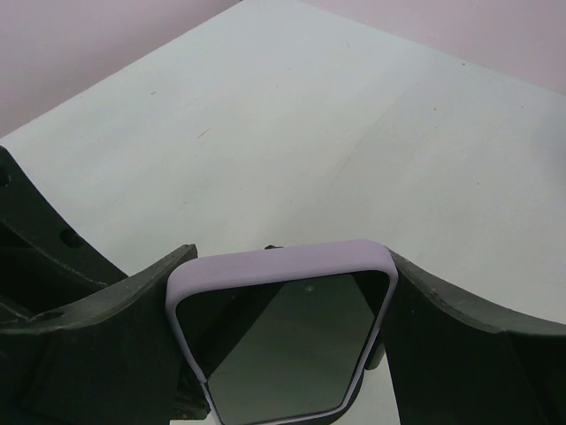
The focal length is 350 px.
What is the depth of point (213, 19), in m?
0.689
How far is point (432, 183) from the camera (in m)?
0.424
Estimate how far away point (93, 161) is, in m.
0.482
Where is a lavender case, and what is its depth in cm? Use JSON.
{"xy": [294, 263], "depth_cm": 9.8}
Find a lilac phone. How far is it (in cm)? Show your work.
Location: (276, 327)
Endpoints: (181, 347), (379, 326)
Size in the image = √((379 - 181)² + (347 - 326)²) = 199 px
Actual size ≈ 7.1 cm
Depth = focal length · actual size / size in the image = 350 · 7.1 / 199 = 12.5 cm
